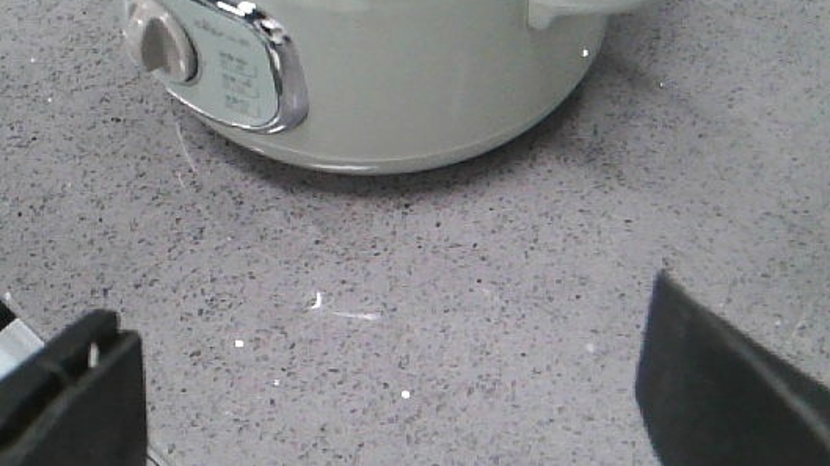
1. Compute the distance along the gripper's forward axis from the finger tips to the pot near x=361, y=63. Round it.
8 inches
